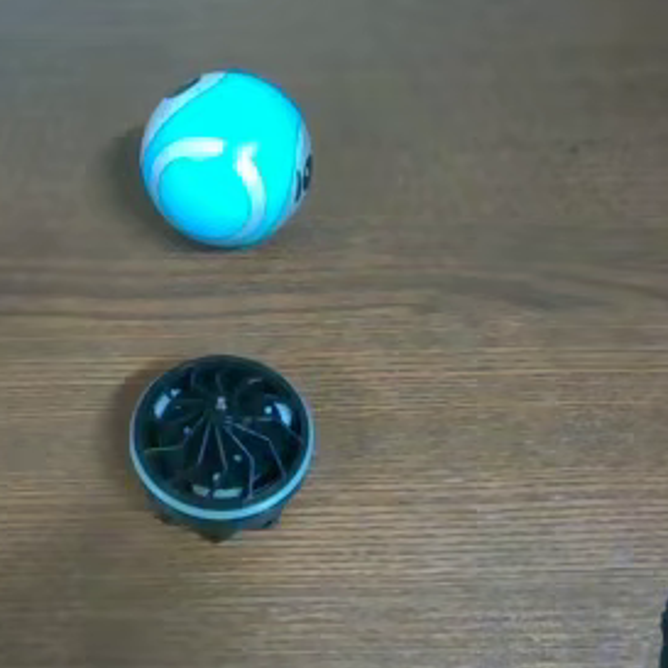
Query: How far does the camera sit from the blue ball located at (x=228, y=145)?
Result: 25.6 cm, roughly.
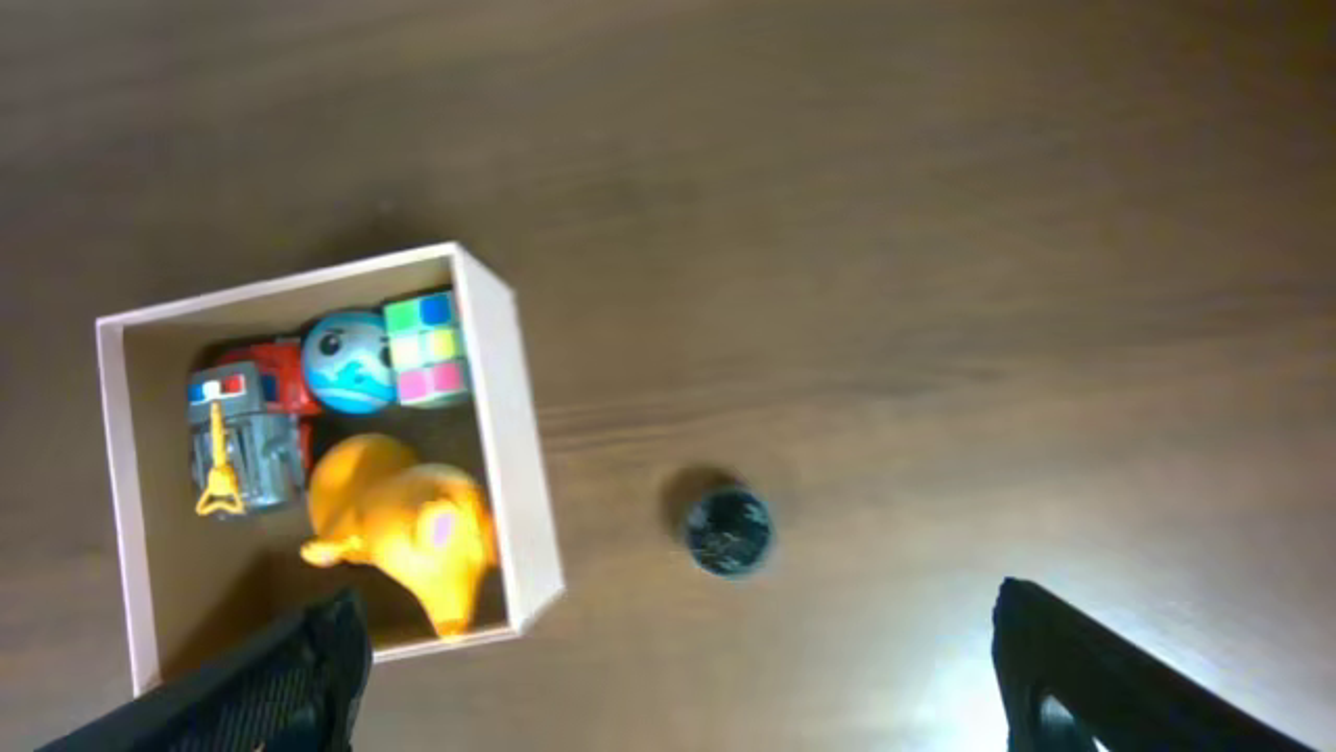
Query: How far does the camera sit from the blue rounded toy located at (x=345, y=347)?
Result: 36.7 cm, roughly.
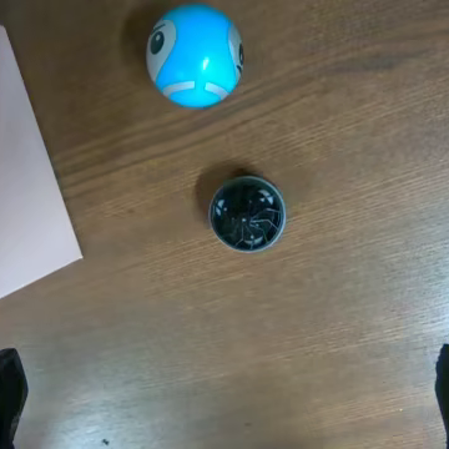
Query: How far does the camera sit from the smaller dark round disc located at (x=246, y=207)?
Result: 27.4 cm, roughly.
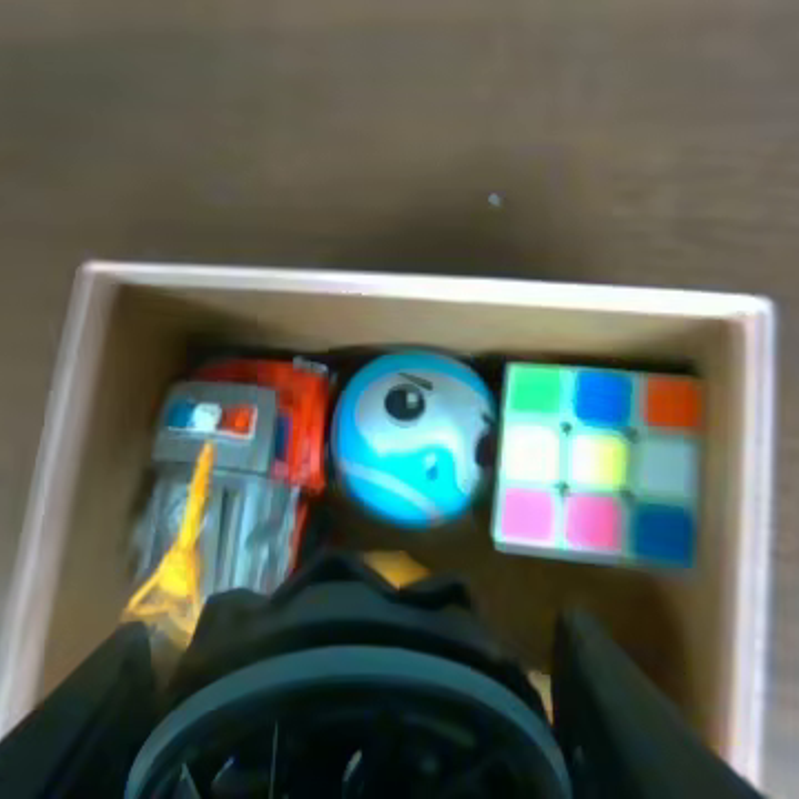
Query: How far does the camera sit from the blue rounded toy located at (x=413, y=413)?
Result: 22.9 cm, roughly.
